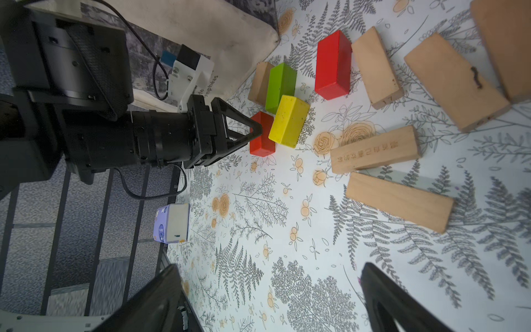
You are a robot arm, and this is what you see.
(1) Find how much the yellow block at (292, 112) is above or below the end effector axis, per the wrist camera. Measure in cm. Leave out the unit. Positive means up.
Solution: +4.0
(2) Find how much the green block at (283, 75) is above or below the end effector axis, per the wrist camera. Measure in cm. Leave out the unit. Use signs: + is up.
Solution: +7.9
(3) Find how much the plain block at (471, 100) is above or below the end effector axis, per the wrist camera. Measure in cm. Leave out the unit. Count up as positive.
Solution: +6.9
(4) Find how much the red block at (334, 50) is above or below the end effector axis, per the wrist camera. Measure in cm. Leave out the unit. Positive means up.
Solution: +10.4
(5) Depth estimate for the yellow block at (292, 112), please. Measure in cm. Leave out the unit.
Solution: 24.0
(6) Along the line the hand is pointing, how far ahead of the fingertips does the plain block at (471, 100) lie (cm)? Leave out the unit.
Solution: 7.1
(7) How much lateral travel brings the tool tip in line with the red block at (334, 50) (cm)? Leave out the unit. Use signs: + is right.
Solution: +7.0
